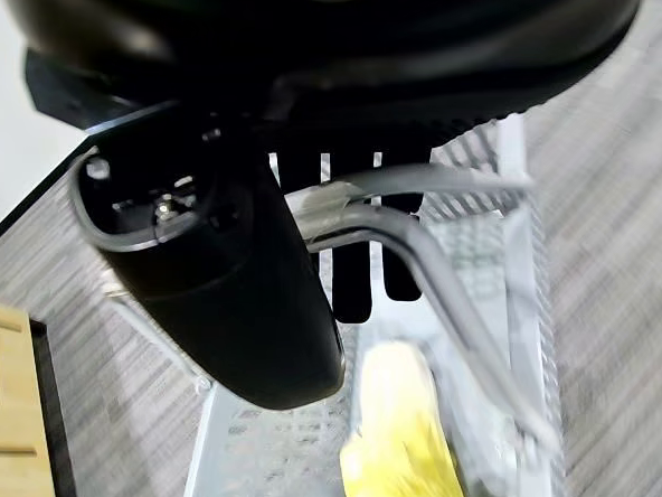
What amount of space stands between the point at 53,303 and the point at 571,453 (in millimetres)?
1667

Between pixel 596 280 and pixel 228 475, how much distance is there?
0.61 metres

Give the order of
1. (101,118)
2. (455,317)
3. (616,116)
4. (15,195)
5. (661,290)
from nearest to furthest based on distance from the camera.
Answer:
(101,118)
(455,317)
(661,290)
(616,116)
(15,195)

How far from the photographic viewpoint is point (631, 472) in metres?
0.44

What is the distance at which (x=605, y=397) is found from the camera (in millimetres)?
486

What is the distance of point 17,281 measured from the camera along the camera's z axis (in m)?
1.47

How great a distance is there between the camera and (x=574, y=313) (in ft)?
1.82

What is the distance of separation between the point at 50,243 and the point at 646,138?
204.3cm

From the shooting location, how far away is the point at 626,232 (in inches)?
22.75

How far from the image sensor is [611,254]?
1.879 ft

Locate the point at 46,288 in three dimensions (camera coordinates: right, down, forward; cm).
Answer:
(-119.4, 16.7, 139.1)

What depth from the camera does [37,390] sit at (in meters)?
0.90

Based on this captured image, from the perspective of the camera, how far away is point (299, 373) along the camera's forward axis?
7.9 centimetres

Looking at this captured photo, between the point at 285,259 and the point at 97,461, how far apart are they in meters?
1.12

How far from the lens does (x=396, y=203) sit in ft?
0.33

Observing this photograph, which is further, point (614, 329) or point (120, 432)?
point (120, 432)

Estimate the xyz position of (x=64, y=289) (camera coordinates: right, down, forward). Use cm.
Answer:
(-106.2, 16.3, 132.2)

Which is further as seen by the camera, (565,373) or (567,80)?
(565,373)

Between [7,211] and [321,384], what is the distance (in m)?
2.10

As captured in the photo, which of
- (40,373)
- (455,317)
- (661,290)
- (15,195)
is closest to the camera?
(455,317)

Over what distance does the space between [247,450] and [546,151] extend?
77.3 cm

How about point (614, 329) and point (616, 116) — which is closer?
point (614, 329)

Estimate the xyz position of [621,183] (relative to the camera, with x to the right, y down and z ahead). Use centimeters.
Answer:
(52.8, -11.9, 62.1)
